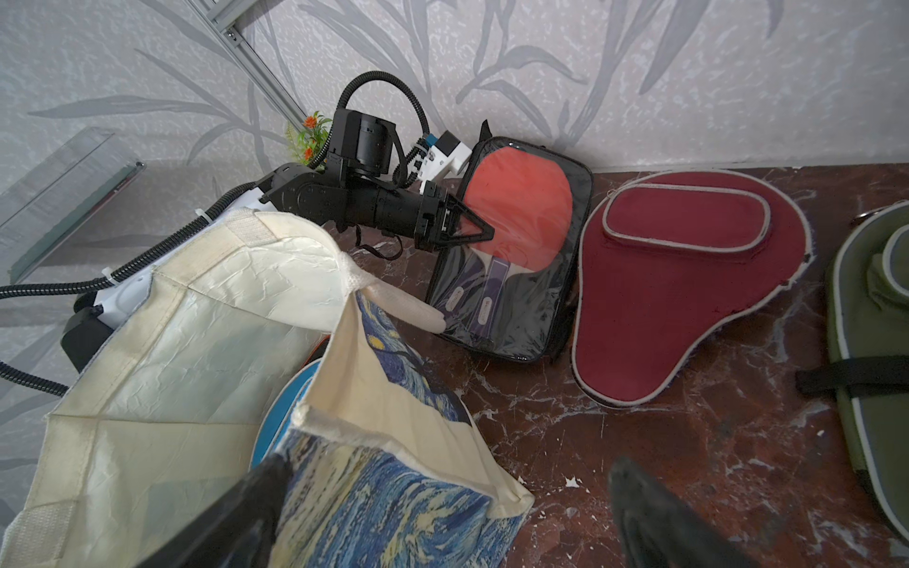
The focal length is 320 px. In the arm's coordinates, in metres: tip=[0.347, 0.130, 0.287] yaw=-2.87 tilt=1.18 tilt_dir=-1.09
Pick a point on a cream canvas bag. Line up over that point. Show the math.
Cream canvas bag: pixel (197, 344)
Going straight down, the gripper lands at: (581, 528)
Error right in the image: about -0.309 m
Error up in the image: about 0.137 m
Image right, in the arm's axes = (cos(yaw), sin(yaw)) = (cos(-2.87), sin(-2.87)) = (-0.963, -0.268)
Image up, in the arm's axes = (-sin(yaw), cos(yaw)) = (0.268, -0.963)
Move = error right * image right + error up * image up = -0.309 * (-0.963, -0.268) + 0.137 * (0.268, -0.963) = (0.334, -0.049) m
New position = tip + move = (0.347, 0.130) + (0.334, -0.049) = (0.681, 0.081) m
Length of the move = sqrt(0.334^2 + (-0.049)^2) = 0.338 m
Lined up to begin with (within 0.02 m)? 0.338 >= 0.02, so no
